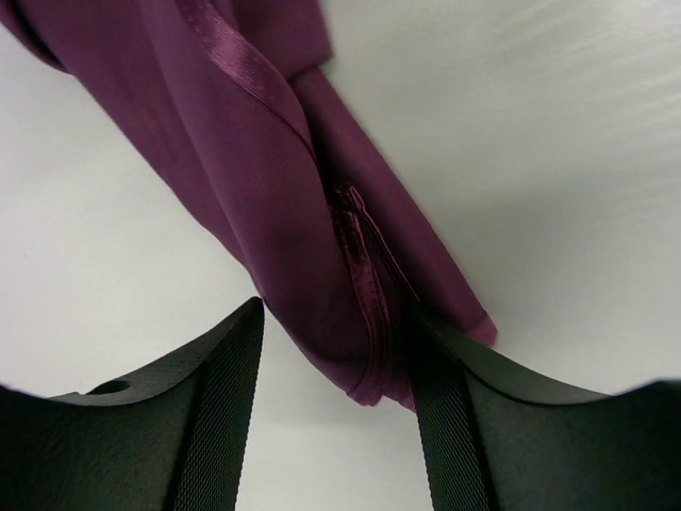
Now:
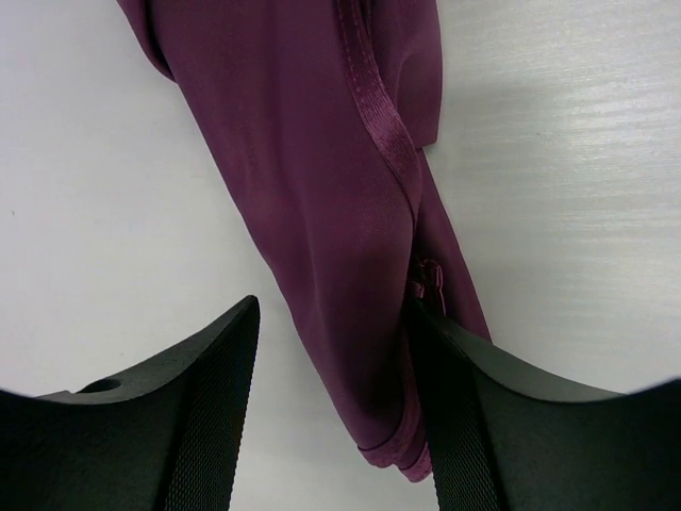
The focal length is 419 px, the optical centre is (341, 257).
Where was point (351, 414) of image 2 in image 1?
[319, 356]
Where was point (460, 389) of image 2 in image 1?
on the gripper
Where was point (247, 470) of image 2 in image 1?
[287, 433]
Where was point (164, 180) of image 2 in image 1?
[113, 183]
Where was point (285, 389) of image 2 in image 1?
[289, 349]
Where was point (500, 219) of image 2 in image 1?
[422, 106]
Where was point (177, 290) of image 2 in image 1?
[165, 283]
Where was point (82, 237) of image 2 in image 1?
[75, 261]
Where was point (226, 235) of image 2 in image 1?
[182, 217]
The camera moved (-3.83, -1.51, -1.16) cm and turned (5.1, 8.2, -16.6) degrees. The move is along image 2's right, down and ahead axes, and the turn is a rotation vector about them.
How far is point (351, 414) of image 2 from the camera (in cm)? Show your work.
Same point in image 1: (319, 356)
Lens distortion: small
Without the rotation = (319, 356) rotated by (-5.1, -8.2, 16.6) degrees = (223, 379)
Disparity in x = 223 - 351 = -128 px
Pixels from centre = 223 - 341 = -118 px
Depth = (focal length · move right - pixels from centre · move ahead) / disparity = (419 · (-3.83) - (-118) · (-1.16)) / (-128) = (-1604.77 - 136.88) / (-128) = -1741.65 / (-128) = 13.6 cm
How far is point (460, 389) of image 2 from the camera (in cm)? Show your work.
Same point in image 1: it moves with the camera, so can't triangulate
Depth ≈ 9.3 cm
